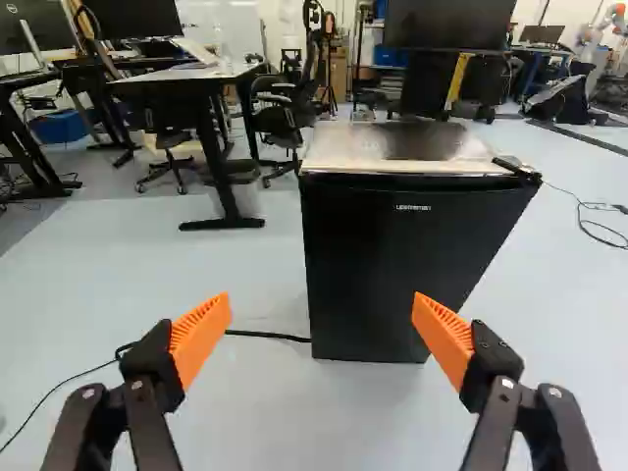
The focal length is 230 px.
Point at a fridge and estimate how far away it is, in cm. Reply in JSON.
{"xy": [392, 265], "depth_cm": 58.6}
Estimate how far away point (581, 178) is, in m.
2.37
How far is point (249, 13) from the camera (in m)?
3.23
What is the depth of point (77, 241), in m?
1.41
